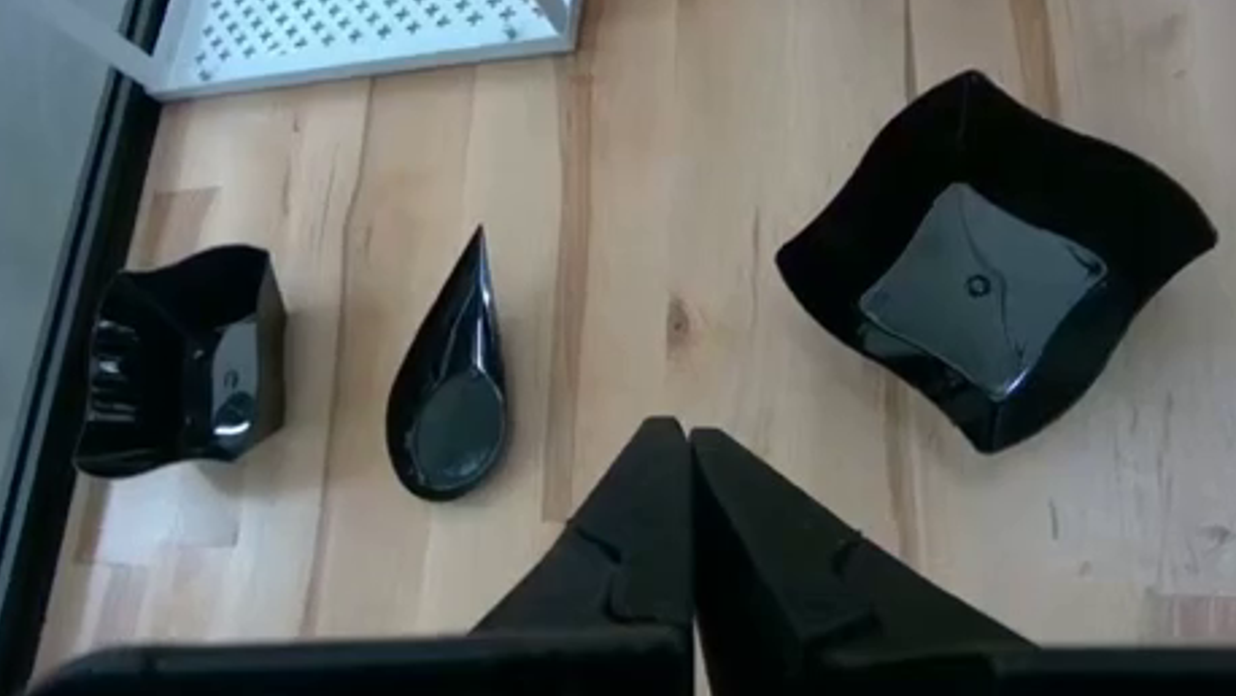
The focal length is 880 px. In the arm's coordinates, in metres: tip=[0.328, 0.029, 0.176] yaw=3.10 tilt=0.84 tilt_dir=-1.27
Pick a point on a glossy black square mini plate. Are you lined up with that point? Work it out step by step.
Glossy black square mini plate: at (994, 287)
Where the gripper would land if it went straight down: (858, 604)
Offset right in the picture ≈ 0.052 m
Offset up in the picture ≈ 0.088 m
Picture right, in the arm's axes = (cos(yaw), sin(yaw)) = (cos(3.10), sin(3.10)) = (-0.999, 0.042)
Picture up, in the arm's axes = (-sin(yaw), cos(yaw)) = (-0.042, -0.999)
Move = offset right × picture right + offset up × picture up = 0.052 × (-0.999, 0.042) + 0.088 × (-0.042, -0.999) = (-0.056, -0.086) m
Target = tip + move = (0.328, 0.029) + (-0.056, -0.086) = (0.272, -0.057) m
Length of the move = √((-0.056)² + (-0.086)²) = 0.103 m
Lined up (within 0.02 m)? 0.103 ≥ 0.02, so no
